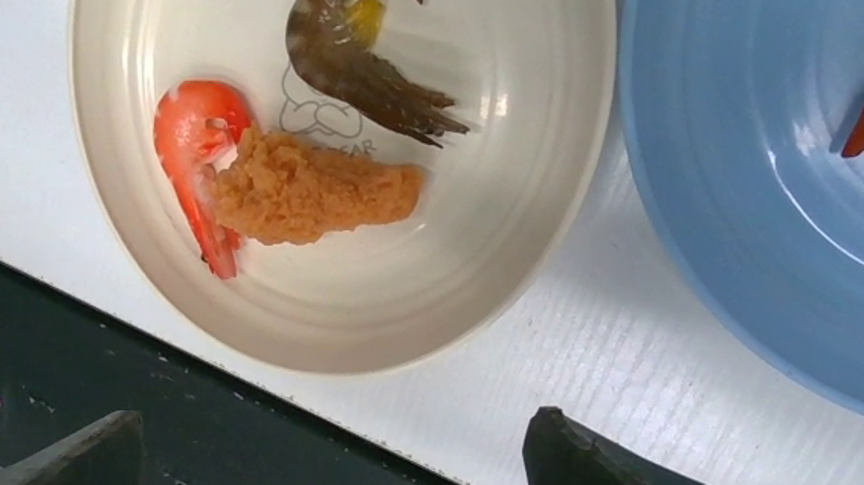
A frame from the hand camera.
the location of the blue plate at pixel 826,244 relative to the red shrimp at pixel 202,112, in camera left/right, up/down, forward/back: 7.2in right, 2.4in down and 2.9in back
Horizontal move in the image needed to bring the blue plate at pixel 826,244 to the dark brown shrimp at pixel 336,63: left.
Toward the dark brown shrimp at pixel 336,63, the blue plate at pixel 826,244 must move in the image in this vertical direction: up.
